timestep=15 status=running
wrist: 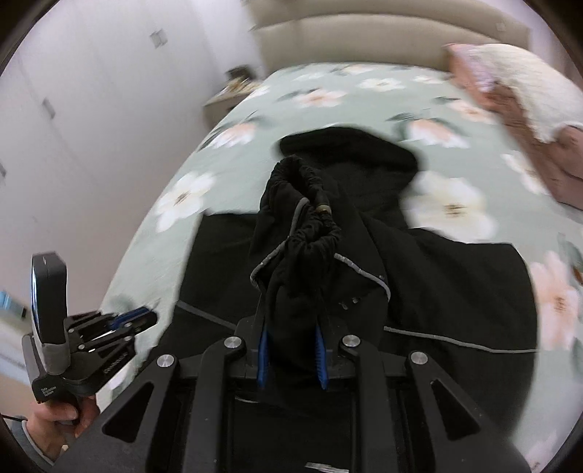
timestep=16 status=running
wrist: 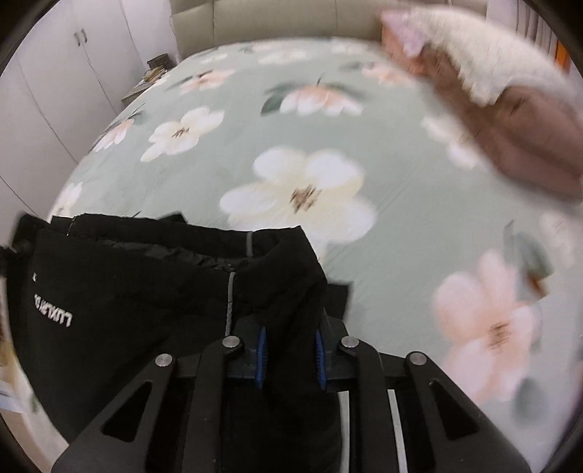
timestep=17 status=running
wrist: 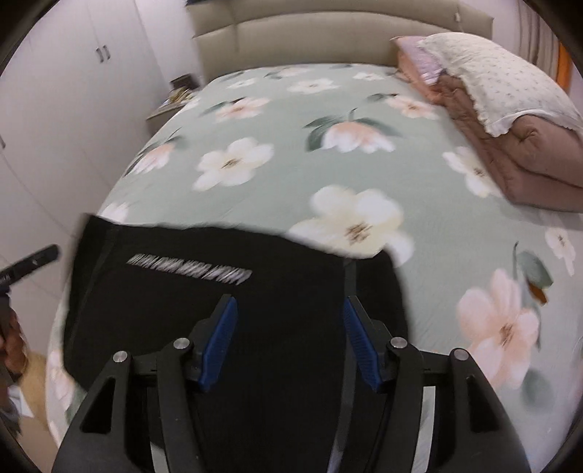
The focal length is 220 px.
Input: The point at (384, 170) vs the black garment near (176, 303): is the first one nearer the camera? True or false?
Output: false
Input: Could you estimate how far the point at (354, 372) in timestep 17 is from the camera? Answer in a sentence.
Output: It's roughly 8.6 in from the lens.
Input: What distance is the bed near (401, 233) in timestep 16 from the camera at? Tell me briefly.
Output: Approximately 9.4 in.
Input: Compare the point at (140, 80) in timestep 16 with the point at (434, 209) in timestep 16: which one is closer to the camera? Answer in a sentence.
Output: The point at (434, 209) in timestep 16 is closer to the camera.
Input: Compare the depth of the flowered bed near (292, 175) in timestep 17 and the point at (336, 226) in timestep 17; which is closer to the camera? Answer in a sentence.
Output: The point at (336, 226) in timestep 17 is nearer.
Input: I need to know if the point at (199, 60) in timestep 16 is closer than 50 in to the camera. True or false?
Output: true
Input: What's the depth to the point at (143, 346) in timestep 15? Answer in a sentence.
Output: It's 12.5 in away.
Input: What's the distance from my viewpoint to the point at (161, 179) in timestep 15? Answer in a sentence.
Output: I'd estimate 45.9 in.
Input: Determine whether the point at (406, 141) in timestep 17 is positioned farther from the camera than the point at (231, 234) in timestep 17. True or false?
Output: true
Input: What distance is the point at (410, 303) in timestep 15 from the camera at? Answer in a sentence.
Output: It's about 9.2 in away.
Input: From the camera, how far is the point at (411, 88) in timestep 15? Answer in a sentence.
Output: Its depth is about 27.9 in.
